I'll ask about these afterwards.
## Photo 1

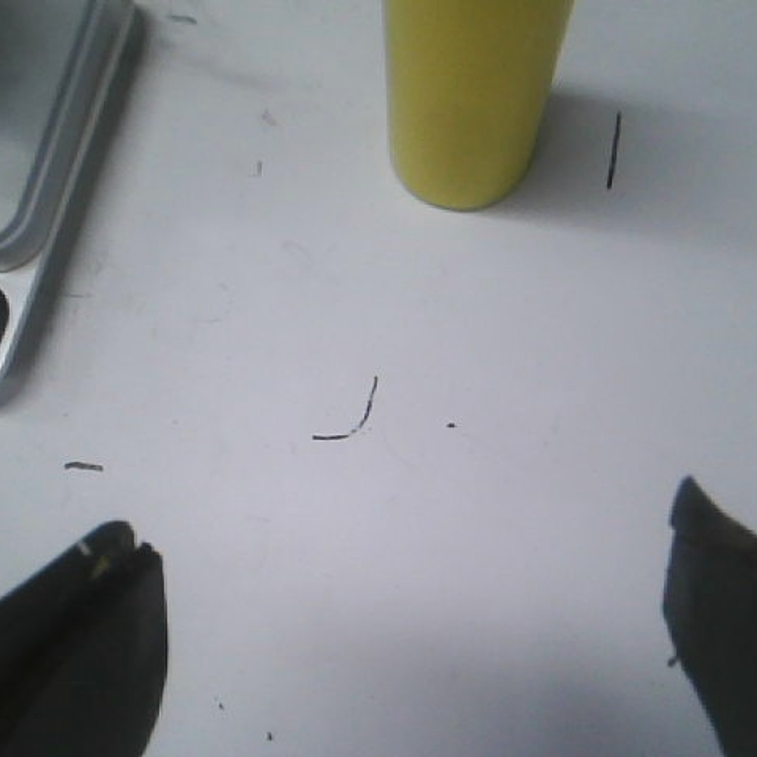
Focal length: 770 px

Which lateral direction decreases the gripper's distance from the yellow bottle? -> right
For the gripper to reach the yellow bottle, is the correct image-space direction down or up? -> up
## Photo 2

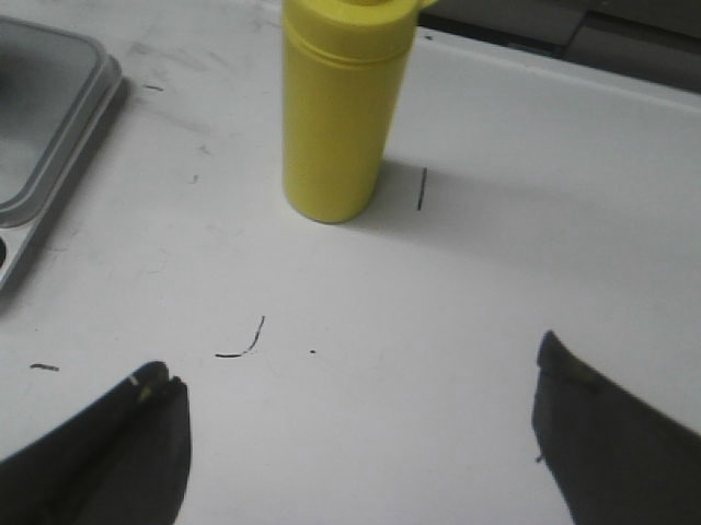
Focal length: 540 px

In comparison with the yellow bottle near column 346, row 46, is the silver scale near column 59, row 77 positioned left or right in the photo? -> left
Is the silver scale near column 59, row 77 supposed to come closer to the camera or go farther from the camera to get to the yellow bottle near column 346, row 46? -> closer
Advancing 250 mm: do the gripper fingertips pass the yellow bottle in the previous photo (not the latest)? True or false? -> True
